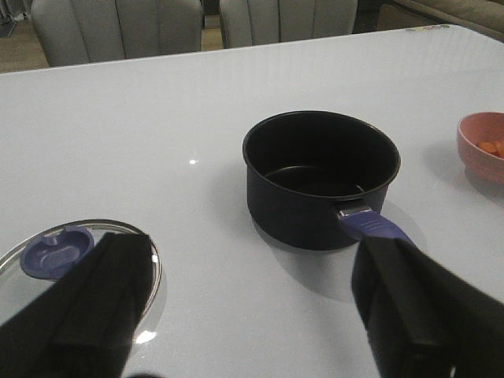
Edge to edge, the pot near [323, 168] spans fifteen centimetres.
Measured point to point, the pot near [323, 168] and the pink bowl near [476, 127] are twenty-three centimetres apart.
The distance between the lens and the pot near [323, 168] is fifty-two centimetres.
